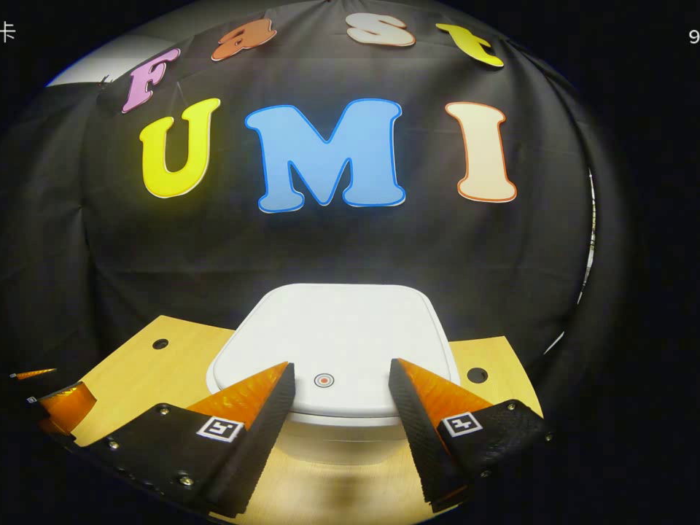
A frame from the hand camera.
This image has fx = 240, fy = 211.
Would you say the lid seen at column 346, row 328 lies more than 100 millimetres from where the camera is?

Yes.

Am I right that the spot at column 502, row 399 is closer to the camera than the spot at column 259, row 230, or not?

Yes.

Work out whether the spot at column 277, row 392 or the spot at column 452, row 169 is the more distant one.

spot at column 452, row 169

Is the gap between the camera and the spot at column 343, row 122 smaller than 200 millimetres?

No.

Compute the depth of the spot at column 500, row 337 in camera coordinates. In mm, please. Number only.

522

